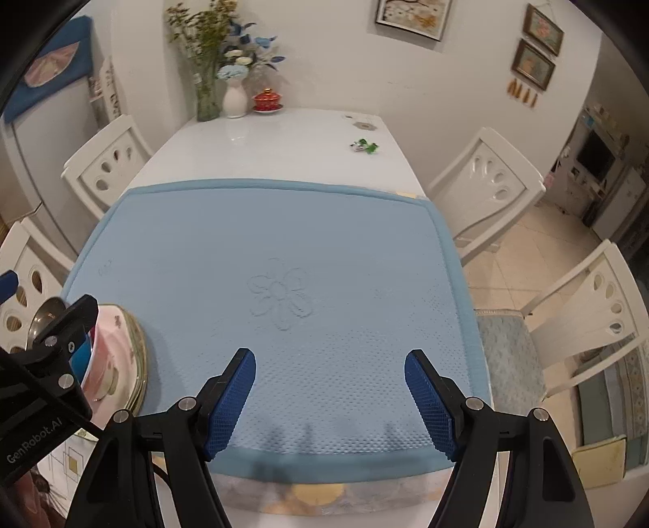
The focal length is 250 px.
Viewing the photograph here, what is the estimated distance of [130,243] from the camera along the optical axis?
13.84 inches

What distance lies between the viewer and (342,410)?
0.259 metres

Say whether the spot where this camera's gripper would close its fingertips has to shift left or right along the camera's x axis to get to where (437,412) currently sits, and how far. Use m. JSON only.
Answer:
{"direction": "right", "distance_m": 0.039}

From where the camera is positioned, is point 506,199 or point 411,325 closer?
point 411,325

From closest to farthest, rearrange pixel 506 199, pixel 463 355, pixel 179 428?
pixel 179 428
pixel 463 355
pixel 506 199

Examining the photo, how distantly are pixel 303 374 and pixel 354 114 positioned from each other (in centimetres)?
95.2

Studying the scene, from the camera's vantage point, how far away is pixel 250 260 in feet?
1.177

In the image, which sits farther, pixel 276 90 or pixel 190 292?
pixel 276 90

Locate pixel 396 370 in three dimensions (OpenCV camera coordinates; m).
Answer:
(0.086, 0.102, 0.290)

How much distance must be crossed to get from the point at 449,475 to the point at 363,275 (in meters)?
0.305

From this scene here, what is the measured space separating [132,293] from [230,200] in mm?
244

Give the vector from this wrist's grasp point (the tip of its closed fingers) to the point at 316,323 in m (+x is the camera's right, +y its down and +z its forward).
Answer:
(-0.014, 0.008, 0.186)

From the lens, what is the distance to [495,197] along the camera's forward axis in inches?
22.86

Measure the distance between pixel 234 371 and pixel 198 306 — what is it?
0.255 m

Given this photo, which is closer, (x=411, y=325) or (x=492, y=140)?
(x=411, y=325)

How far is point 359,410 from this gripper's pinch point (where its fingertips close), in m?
0.170

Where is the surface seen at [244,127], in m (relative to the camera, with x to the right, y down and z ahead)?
(-0.267, -0.521, 0.659)

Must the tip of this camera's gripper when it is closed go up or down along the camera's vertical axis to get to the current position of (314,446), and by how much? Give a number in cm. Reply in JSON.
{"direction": "down", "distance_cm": 13.4}

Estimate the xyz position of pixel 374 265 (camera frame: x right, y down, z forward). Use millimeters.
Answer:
(72, -34, 376)

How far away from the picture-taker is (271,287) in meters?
0.337

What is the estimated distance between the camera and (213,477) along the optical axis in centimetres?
19.7

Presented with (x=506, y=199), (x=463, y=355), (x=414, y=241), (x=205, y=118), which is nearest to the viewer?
(x=463, y=355)

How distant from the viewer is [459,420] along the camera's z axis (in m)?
0.066

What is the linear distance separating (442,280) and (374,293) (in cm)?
12.5

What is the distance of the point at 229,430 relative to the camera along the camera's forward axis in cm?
7.9

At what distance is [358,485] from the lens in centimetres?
21.0

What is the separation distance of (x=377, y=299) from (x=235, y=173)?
1.362 feet
